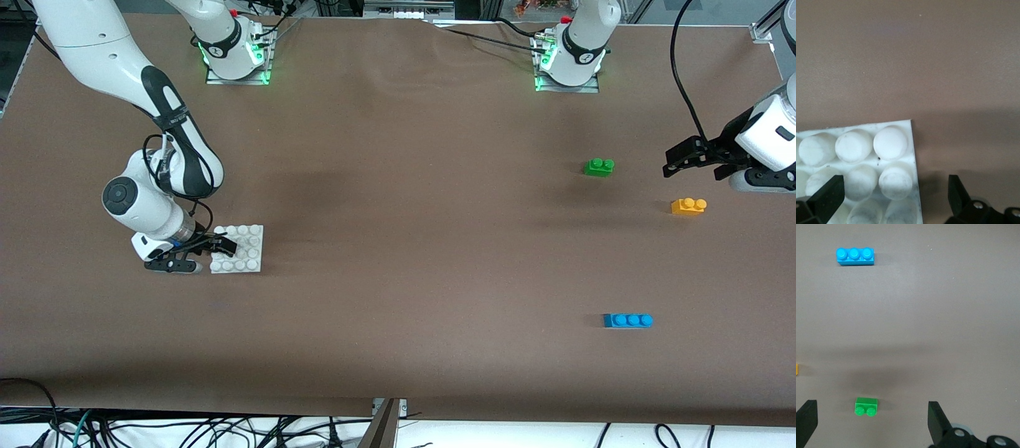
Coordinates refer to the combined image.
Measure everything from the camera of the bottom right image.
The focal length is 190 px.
The green brick at column 865, row 406 — depth?
Answer:
52.9 cm
Right or left: which way to slide the gripper toward the green brick at column 865, row 406?
Answer:
left
